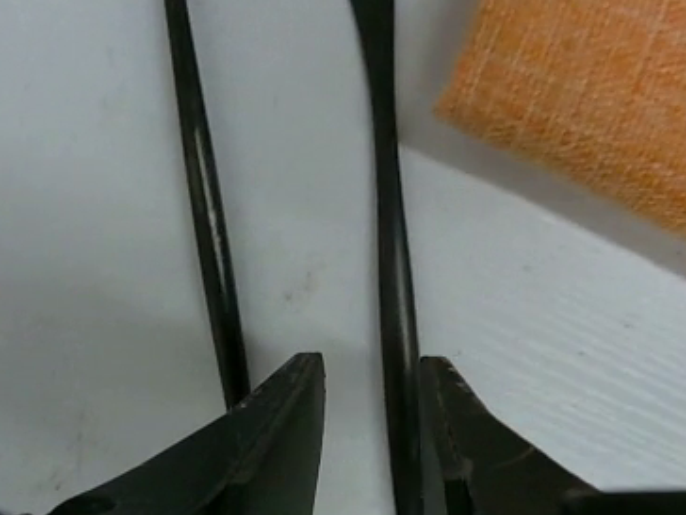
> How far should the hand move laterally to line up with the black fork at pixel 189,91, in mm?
45 millimeters left.
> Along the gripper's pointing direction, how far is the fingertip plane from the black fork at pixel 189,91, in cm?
~6.2 centimeters.
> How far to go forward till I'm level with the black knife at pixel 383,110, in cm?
~6.2 centimeters.
